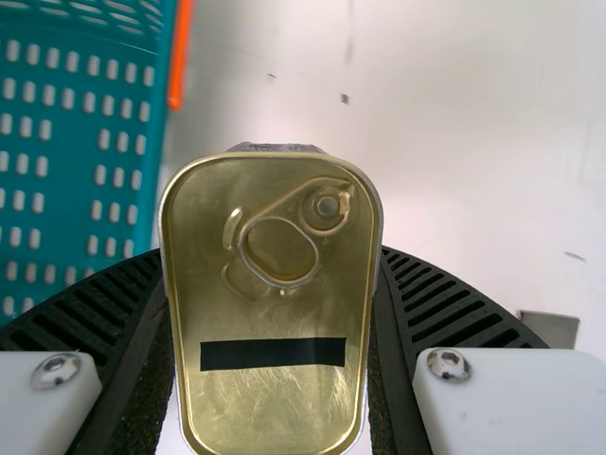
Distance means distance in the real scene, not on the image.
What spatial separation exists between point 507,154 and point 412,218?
102 millimetres

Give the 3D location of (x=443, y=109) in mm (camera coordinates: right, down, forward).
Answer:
(115, -92, 301)

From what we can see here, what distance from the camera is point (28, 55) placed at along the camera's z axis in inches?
14.33

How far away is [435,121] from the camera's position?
0.301 metres

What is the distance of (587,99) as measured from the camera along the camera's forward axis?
12.78 inches

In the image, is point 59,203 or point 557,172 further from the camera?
point 59,203

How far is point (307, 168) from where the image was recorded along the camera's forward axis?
94 mm

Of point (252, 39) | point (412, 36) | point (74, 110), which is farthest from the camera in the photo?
point (74, 110)

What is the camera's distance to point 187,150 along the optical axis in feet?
0.881

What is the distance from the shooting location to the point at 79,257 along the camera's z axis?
387mm

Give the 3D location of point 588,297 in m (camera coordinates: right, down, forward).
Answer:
(0.268, 0.071, 0.343)

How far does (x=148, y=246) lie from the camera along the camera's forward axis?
0.686ft

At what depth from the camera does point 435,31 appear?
29.5 centimetres

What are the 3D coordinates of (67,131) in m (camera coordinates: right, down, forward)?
(-0.242, -0.093, 0.376)

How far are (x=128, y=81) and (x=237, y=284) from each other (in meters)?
0.366

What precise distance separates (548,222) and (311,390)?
315 mm

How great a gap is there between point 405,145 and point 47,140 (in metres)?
0.353

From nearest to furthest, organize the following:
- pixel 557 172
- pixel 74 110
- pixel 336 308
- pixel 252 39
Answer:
1. pixel 336 308
2. pixel 252 39
3. pixel 557 172
4. pixel 74 110

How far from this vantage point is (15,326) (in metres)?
0.080

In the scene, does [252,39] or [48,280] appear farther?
[48,280]

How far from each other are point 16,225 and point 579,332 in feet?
1.849

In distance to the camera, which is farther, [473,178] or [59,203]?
[59,203]

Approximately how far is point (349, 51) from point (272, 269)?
0.238 metres
